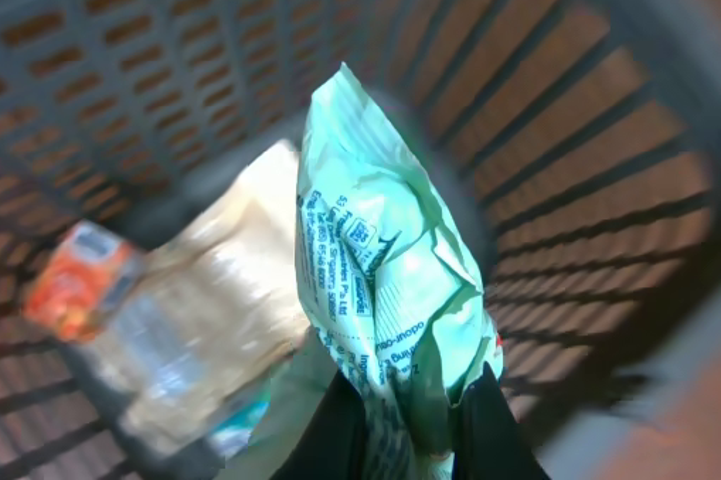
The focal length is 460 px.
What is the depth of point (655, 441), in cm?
47.2
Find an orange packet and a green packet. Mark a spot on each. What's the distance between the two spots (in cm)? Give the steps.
Orange packet: at (89, 275), depth ~ 32.6 cm
Green packet: at (388, 275), depth ~ 7.8 cm
Difference across the image ~ 21.4 cm
Depth difference = 32.6 - 7.8 = 24.8 cm
Distance = sqrt(difference across the image**2 + depth difference**2) = sqrt(21.4**2 + 24.8**2) = 32.8 cm
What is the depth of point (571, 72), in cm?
29.7
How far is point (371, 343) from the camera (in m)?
0.08
